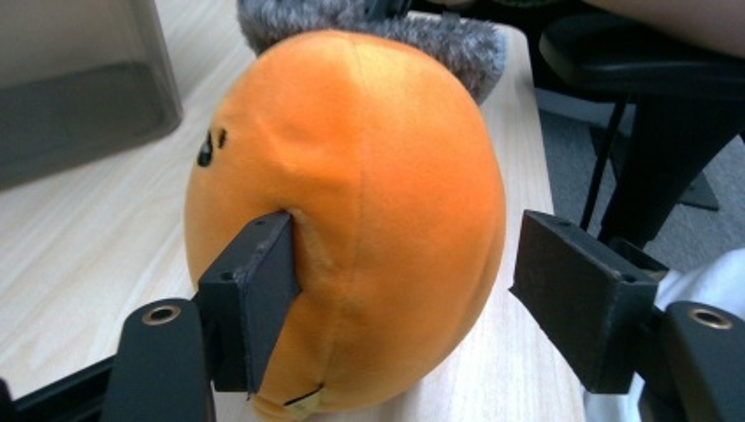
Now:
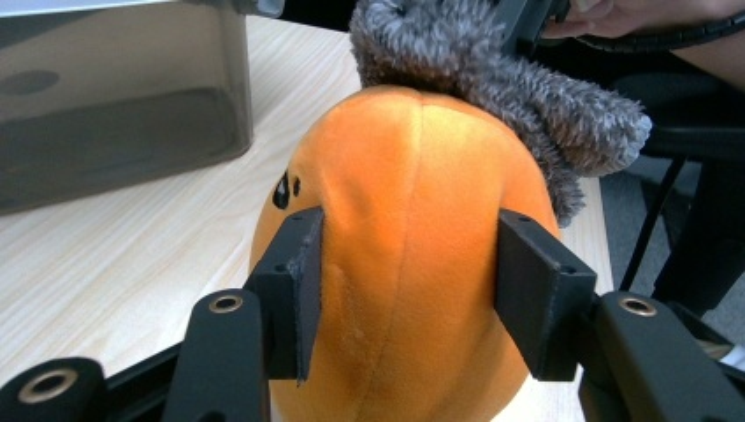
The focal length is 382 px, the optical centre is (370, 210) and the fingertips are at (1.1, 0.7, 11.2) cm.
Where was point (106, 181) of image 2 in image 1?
[18, 174]
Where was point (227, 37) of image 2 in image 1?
[137, 3]
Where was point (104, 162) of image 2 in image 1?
[12, 153]
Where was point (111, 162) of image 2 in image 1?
[20, 152]
